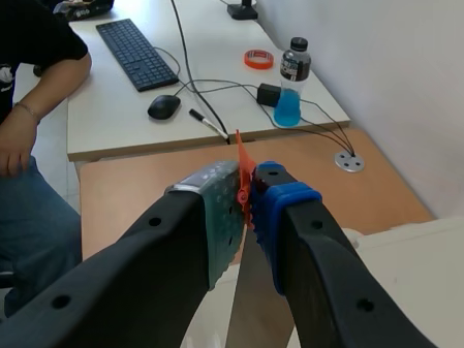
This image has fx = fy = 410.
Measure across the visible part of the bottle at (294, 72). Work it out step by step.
Actual span: about 22.5 cm
Edge pixels: (287, 126), (300, 37)
Span in the image = sqrt((300 - 287)^2 + (126 - 37)^2) = 90 px
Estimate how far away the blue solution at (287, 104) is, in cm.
104.2
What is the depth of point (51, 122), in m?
1.833
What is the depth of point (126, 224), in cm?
75.6
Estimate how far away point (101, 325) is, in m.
0.065
